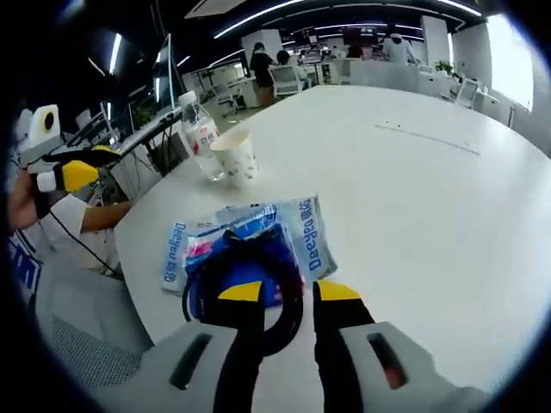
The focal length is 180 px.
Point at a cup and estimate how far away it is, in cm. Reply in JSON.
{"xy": [232, 148], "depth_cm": 23.3}
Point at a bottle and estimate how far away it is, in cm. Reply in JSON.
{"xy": [200, 128], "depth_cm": 26.0}
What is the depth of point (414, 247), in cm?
15.2
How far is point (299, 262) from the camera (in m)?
0.170
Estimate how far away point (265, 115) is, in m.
0.595
